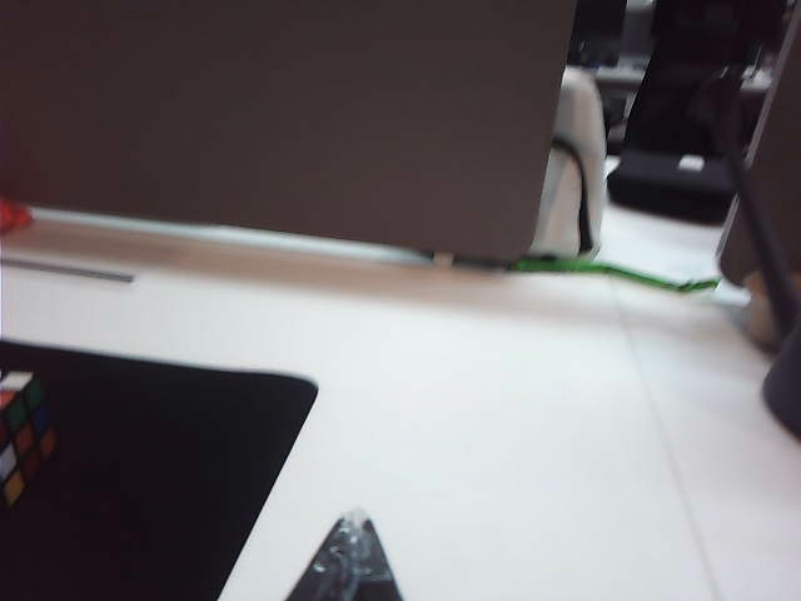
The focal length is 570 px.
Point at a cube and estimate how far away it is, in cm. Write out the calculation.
Location: (23, 432)
Edge pixels: (28, 373), (28, 483)
Apparent size = 483 - 373 = 110 px
True size ≈ 6.9 cm
Distance = focal length · true size / apparent size = 570 · 6.9 / 110 = 35.8 cm
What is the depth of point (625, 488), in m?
0.385
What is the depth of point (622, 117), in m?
3.568
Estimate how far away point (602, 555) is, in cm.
33.7
